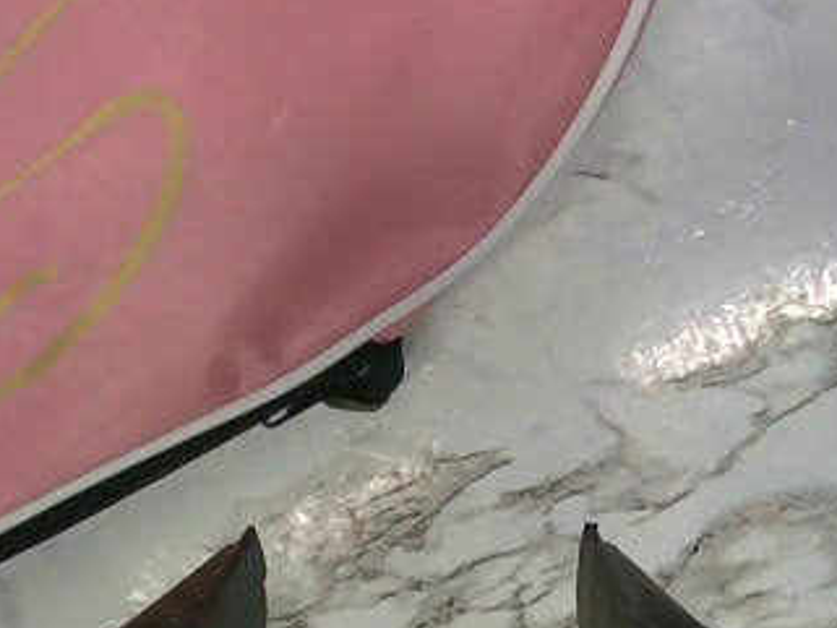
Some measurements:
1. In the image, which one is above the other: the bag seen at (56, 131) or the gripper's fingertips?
the bag seen at (56, 131)
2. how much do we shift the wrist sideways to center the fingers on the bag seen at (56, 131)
left: 6.6 cm
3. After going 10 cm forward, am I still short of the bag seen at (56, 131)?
no
